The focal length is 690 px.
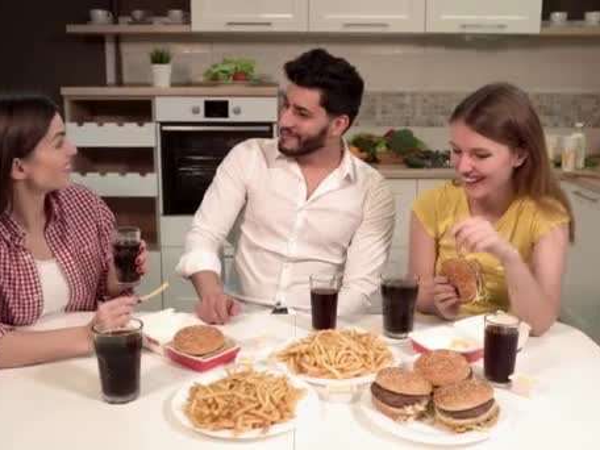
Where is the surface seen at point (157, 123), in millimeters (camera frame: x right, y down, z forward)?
(-725, -518, 3514)

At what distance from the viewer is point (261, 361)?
1366 mm

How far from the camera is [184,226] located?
3630 mm

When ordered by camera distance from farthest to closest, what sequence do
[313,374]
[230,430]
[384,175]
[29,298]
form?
[384,175] → [29,298] → [313,374] → [230,430]

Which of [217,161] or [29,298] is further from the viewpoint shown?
[217,161]

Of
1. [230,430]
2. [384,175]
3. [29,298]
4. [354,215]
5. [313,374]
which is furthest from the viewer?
[384,175]

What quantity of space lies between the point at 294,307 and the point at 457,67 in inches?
95.3

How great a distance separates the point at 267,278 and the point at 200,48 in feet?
7.19

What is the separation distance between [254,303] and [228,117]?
1.64 metres

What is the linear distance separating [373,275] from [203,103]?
179cm

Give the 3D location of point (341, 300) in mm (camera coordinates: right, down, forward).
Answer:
(117, 214, 1968)

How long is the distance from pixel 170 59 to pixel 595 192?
2224 mm

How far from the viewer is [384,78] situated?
158 inches

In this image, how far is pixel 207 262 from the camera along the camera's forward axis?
6.30 feet

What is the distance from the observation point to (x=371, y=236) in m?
2.07

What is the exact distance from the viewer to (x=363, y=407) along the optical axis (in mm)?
1157

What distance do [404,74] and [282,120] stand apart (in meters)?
2.08

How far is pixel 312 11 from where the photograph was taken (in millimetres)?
3531

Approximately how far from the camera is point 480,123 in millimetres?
1691

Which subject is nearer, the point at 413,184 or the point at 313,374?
the point at 313,374

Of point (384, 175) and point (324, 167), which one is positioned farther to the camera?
point (384, 175)

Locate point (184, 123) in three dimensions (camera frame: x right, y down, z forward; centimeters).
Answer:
(-59, -52, 353)

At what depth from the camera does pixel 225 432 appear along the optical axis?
3.52ft
